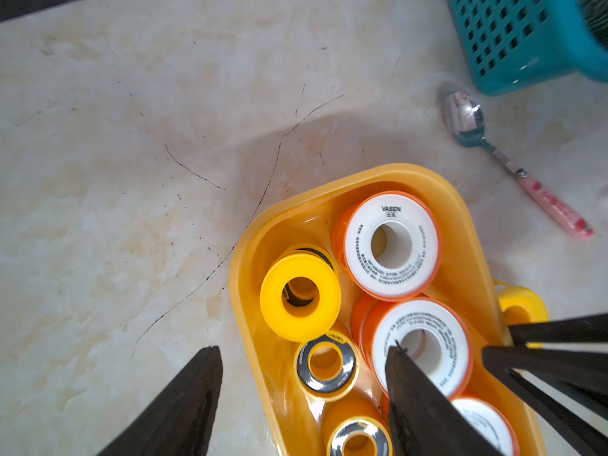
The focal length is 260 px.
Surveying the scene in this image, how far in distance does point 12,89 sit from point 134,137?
106 mm

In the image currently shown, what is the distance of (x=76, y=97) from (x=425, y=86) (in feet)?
0.978

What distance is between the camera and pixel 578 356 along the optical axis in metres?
0.137

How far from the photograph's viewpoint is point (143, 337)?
212 millimetres

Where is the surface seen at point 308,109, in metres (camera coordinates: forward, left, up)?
(0.219, -0.004, 0.096)

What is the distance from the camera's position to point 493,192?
229mm

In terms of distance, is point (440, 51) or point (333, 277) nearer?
point (333, 277)

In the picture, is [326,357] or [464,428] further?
[326,357]

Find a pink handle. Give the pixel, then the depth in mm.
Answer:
[544, 198], 228 mm

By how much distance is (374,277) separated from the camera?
173 millimetres

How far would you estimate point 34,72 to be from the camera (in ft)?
0.665

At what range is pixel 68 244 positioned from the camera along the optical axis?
0.206m

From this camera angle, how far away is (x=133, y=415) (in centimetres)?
21.2

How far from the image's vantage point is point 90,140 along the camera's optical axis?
0.207 m

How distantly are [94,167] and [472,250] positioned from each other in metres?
0.297

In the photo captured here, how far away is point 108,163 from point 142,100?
2.25 inches

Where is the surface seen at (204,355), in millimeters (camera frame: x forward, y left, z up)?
(88, 35, -41)

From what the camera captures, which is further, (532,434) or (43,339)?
(43,339)
